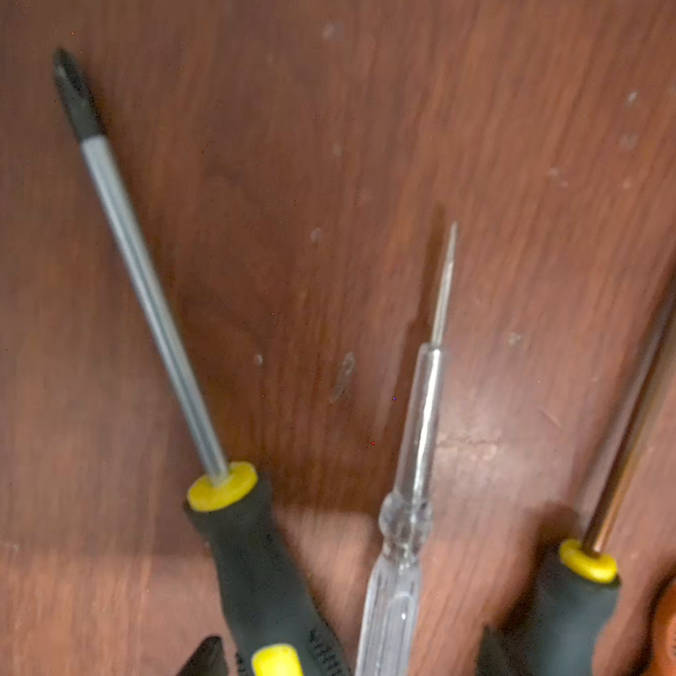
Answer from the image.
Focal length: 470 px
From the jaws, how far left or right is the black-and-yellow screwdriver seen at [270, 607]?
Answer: 0.7 inches to the left.
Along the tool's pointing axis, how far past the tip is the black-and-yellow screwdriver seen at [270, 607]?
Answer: 0.3 inches.
